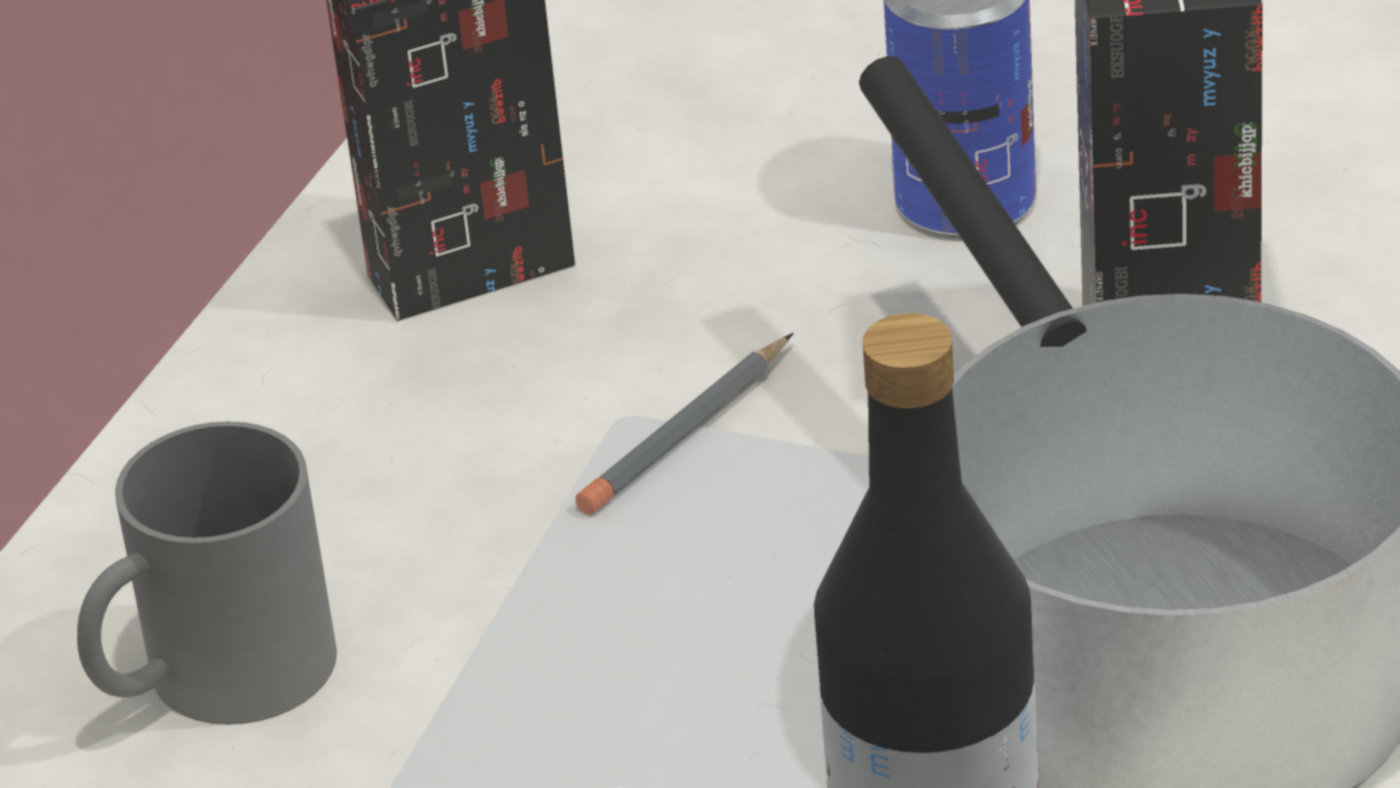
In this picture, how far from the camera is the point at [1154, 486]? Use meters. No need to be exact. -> approx. 1.8 m
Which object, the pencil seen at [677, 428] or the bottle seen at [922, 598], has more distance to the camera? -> the pencil
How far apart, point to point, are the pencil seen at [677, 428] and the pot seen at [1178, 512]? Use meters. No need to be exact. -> approx. 0.2 m
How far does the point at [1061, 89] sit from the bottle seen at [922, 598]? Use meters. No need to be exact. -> approx. 0.7 m
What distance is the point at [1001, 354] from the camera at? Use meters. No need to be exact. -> approx. 1.7 m
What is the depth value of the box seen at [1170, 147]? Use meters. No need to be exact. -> approx. 1.8 m
